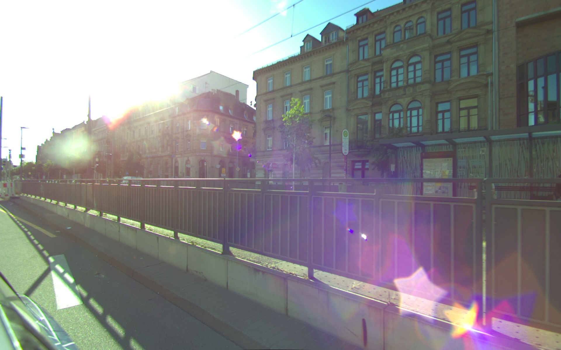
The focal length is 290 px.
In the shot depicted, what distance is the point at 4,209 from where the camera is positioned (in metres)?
14.6

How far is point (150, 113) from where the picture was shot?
62.2 meters

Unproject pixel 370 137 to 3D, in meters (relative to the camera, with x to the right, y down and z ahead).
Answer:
(9.09, -3.45, 27.98)

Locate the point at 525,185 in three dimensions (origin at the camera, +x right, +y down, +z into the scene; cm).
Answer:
(905, 42, 1058)

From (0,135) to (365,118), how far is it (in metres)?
38.0

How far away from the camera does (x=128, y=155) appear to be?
2711 inches

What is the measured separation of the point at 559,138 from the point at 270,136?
30383 mm

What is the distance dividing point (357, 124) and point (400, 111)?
468 centimetres

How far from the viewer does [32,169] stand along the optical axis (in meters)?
76.0

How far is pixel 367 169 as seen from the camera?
28639mm

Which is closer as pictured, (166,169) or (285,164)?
(285,164)

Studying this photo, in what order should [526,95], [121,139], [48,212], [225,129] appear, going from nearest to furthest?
[48,212] → [526,95] → [225,129] → [121,139]

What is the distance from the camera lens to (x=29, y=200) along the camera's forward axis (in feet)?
51.7

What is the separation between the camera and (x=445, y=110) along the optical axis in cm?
2399

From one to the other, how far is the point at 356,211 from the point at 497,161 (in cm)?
556

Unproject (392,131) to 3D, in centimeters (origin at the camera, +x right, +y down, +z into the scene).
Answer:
(949, -334, 2375)

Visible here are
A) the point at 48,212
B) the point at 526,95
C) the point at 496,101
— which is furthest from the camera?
the point at 526,95

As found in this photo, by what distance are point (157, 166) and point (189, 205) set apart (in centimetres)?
5962

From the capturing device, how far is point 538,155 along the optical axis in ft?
34.0

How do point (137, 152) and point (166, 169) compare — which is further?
point (137, 152)

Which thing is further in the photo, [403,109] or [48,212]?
[403,109]

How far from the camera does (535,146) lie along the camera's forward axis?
10445mm

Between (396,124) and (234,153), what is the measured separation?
113 feet
